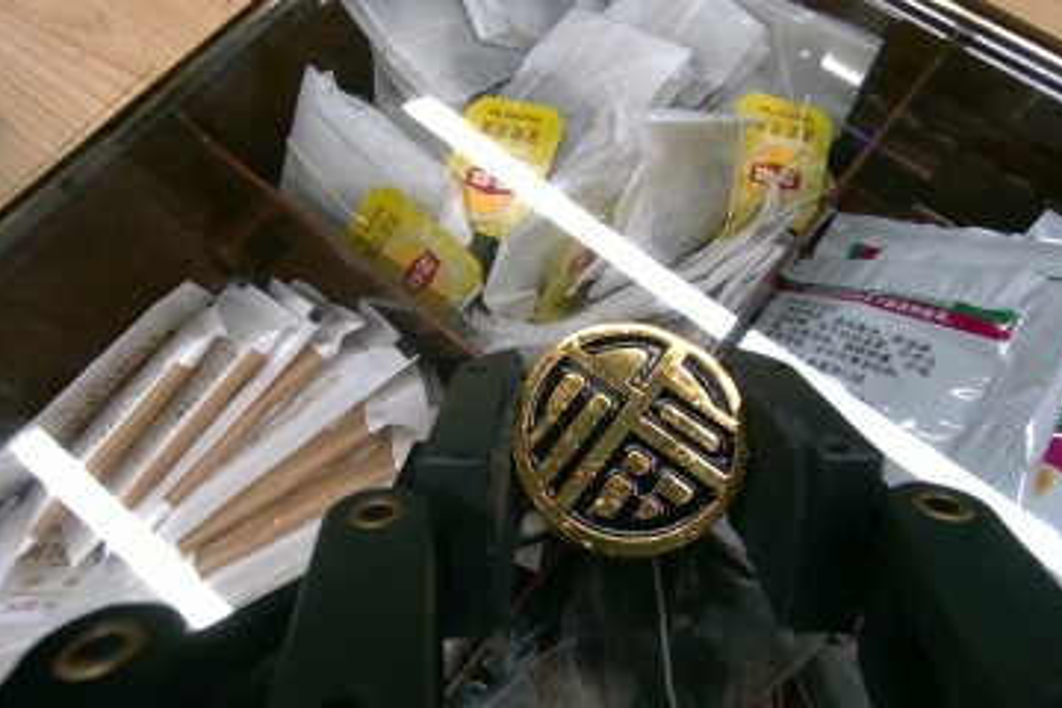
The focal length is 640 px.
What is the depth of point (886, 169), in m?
0.177
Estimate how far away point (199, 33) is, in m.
0.220
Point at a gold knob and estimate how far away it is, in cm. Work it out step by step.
Pixel: (629, 438)
Opposite edges: (631, 323), (631, 556)
Size in pixels = 556 - 323 = 233 px
True size ≈ 3.1 cm
Depth = focal length · true size / size in pixels = 640 · 3.1 / 233 = 8.5 cm
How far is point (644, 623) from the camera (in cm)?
10.7
